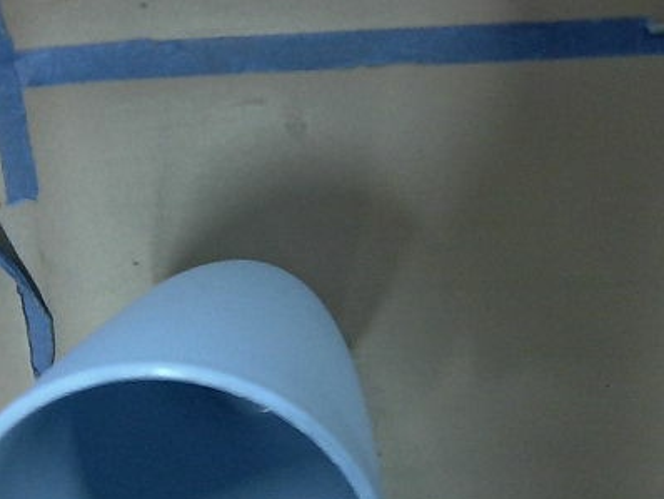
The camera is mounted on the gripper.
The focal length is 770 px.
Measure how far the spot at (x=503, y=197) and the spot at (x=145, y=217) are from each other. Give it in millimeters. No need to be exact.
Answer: Approx. 104 millimeters
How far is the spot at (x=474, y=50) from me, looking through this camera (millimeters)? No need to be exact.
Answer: Approx. 211 millimeters
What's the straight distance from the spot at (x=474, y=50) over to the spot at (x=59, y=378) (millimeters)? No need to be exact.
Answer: Approx. 139 millimeters
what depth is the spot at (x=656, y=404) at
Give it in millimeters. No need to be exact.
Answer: Approx. 236 millimeters
